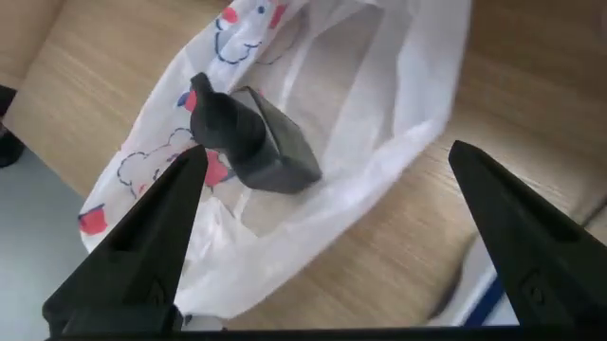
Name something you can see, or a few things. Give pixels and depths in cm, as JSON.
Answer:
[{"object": "bag", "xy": [398, 104], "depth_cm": 22.1}, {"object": "bottle", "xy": [257, 141], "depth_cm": 18.6}]

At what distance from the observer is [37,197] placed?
139.8 cm

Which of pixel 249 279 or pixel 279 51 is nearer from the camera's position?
pixel 249 279

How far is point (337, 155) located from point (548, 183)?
0.160 m

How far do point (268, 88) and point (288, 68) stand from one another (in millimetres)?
27

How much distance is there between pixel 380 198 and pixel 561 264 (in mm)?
193

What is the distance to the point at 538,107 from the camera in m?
0.237

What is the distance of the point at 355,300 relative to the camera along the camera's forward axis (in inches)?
9.93

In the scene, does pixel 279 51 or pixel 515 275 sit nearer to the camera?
pixel 515 275

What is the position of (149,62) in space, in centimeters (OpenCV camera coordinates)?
(-17.8, -12.7, 36.5)

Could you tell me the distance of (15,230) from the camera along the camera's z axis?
139.1 cm

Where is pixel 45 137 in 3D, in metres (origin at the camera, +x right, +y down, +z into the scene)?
(-0.327, -0.041, 0.398)

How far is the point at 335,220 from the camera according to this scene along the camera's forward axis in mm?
220

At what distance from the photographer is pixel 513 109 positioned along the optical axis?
24.2 centimetres

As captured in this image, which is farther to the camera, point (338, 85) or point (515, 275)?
point (338, 85)

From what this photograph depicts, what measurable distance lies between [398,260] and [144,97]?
323 millimetres

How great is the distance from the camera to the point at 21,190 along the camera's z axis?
1430 mm

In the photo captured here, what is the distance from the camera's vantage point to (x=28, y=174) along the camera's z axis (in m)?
1.434
